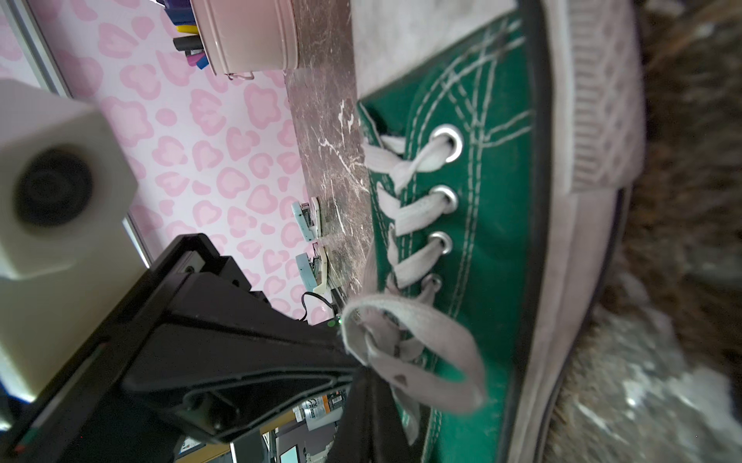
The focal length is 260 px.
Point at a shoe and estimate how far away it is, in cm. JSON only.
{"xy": [503, 132], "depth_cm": 6.0}
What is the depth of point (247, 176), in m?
0.644
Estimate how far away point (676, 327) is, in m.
0.063
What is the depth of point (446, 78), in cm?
6.4
